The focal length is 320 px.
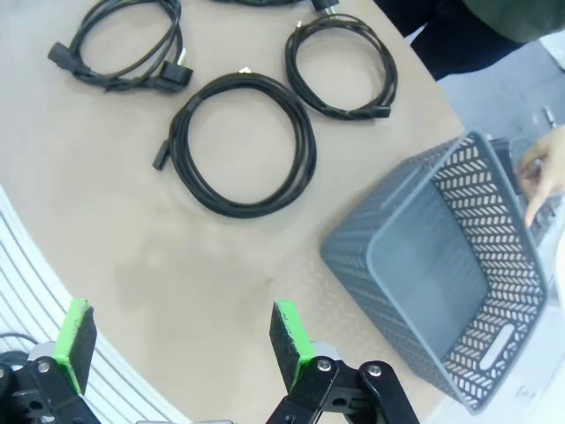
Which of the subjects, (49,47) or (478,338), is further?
(478,338)

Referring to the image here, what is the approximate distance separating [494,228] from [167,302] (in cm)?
43.3

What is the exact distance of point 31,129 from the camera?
0.296 metres

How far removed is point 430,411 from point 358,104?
1.657ft

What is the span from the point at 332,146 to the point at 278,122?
0.241 feet

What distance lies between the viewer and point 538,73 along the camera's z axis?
1.677 metres

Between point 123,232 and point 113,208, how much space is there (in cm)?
3.0

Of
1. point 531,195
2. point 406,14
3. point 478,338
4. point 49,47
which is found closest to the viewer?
point 49,47

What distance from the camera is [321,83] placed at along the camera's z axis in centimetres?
39.0

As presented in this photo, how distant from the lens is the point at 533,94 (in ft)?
5.328

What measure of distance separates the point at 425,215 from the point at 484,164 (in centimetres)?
11.7

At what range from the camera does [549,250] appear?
1.264 metres

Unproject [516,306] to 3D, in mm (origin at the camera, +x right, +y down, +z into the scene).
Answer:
(368, 137, 395)

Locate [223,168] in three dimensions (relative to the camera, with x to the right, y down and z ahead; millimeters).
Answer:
(-66, -56, 355)

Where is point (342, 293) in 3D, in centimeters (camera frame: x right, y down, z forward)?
(7.4, 9.4, 38.7)

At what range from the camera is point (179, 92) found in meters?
0.344

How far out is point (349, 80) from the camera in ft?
1.313

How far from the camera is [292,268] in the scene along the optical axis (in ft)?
1.219

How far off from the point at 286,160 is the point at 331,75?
13.6 cm

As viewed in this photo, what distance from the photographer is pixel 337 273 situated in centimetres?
37.0

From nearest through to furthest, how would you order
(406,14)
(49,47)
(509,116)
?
(49,47), (406,14), (509,116)

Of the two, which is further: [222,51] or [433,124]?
[433,124]

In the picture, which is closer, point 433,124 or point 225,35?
point 225,35
